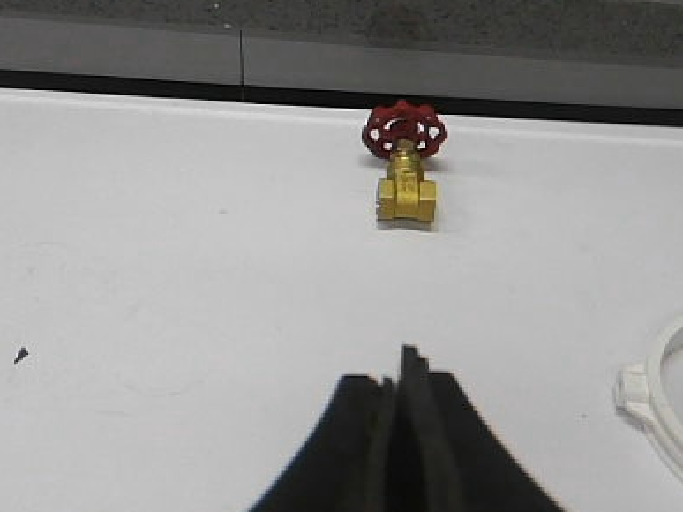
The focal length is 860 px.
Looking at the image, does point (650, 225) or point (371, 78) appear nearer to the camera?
point (650, 225)

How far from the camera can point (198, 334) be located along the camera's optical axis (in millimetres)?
440

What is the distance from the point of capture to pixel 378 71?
583 millimetres

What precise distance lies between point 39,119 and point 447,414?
513 mm

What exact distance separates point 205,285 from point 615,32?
0.306 metres

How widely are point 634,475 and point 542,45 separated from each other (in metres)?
0.291

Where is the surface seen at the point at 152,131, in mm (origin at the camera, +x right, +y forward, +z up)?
(-121, 564, 80)

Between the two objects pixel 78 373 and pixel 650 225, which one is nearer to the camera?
pixel 78 373

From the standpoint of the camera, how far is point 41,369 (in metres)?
0.420

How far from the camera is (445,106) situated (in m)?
0.603

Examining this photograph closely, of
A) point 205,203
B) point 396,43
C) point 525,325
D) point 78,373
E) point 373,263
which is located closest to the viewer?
point 78,373

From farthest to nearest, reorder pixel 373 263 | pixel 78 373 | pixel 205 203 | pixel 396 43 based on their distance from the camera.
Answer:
pixel 396 43 > pixel 205 203 > pixel 373 263 > pixel 78 373

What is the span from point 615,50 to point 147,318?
1.121ft

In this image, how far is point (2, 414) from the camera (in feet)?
1.313

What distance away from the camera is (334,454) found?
3.90 inches

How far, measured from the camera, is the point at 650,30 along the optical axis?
1.784 feet

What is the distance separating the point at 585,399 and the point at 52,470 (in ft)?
0.803

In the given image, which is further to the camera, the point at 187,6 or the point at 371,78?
the point at 371,78

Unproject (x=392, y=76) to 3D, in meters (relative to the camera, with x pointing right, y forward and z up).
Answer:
(0.035, 0.586, 0.122)

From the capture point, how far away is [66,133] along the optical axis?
558mm

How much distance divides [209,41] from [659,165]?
1.010 feet

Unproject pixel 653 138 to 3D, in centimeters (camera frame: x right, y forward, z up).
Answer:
(21.7, 58.8, 8.1)

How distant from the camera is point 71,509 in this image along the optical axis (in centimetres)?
36.7
